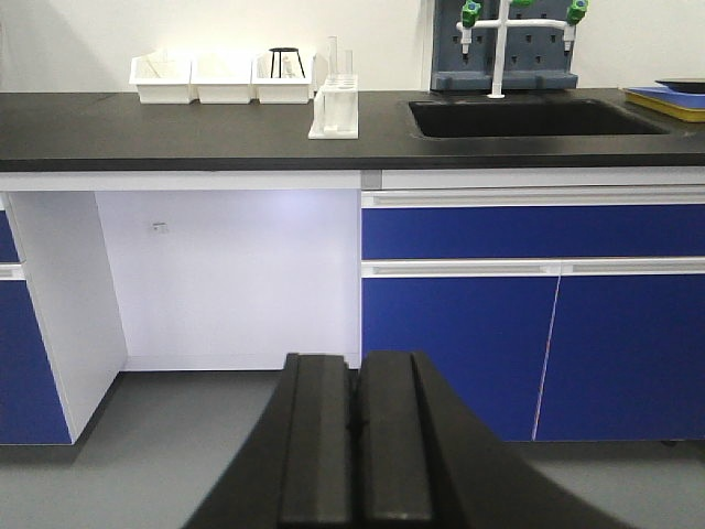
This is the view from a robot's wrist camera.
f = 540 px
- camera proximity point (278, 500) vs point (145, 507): Point (278, 500)
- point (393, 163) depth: 3.2 ft
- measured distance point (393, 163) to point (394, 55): 2.5 ft
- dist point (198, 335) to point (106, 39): 3.0 ft
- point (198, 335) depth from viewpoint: 5.1 ft
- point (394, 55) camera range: 5.3 ft
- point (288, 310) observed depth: 4.9 ft
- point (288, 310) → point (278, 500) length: 4.8 ft
